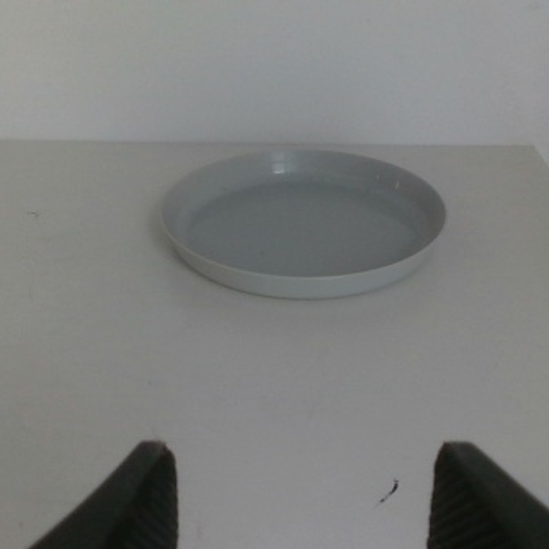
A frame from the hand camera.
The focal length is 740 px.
Estimate the distance between the camera and the grey-blue bowl at column 303, row 221. [cm] Tell me briefly. Somewhere near 51.1 cm.
Which direction, left or right, aligns the end effector with the grey-blue bowl at column 303, row 221? Tell me briefly. That's right.
